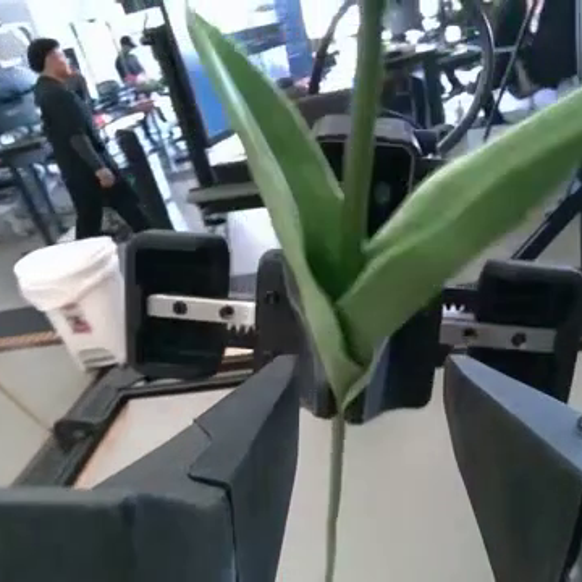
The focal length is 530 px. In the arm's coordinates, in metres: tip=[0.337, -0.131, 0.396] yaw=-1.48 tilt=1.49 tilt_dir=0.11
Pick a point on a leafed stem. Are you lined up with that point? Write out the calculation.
Leafed stem: pixel (341, 243)
Going straight down, the gripper lands at: (377, 388)
Error right in the picture ~ -0.002 m
Error up in the picture ~ 0.003 m
Picture right, in the arm's axes = (cos(yaw), sin(yaw)) = (cos(-1.48), sin(-1.48)) = (0.091, -0.996)
Picture up, in the arm's axes = (-sin(yaw), cos(yaw)) = (0.996, 0.091)
Move = error right * picture right + error up * picture up = -0.002 * (0.091, -0.996) + 0.003 * (0.996, 0.091) = (0.003, 0.002) m
Target = tip + move = (0.337, -0.131) + (0.003, 0.002) = (0.340, -0.129) m
Length of the move = sqrt(0.003**2 + 0.002**2) = 0.004 m
Lined up (within 0.02 m)? 0.004 < 0.02, so yes
